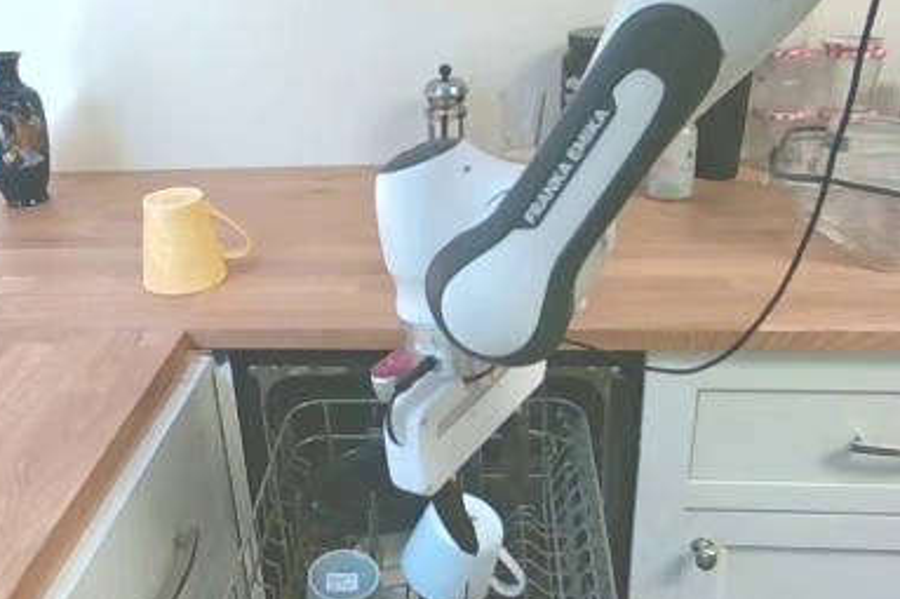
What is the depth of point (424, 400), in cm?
72.7
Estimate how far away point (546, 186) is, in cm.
56.8
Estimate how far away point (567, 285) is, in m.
0.587
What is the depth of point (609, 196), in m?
0.555
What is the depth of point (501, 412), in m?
0.807
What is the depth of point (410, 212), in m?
0.703
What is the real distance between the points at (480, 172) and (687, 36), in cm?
20.5
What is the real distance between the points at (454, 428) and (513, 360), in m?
0.154
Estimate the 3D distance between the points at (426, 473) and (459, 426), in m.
0.053
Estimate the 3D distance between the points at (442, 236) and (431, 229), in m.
0.010
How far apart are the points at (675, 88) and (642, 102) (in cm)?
1.9
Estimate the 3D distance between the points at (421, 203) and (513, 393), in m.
0.219
